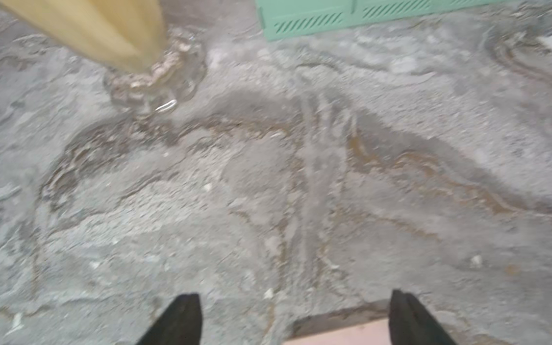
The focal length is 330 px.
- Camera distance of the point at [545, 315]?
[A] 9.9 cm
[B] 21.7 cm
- [B]
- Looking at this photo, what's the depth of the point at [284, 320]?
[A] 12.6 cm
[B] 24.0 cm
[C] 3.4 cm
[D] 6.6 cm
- [B]
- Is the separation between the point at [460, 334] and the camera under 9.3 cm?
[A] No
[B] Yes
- [A]
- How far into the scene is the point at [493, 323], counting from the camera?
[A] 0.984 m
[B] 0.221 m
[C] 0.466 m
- [B]
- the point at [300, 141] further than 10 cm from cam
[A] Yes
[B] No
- [A]
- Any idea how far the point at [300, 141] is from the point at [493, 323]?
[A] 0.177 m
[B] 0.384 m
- [A]
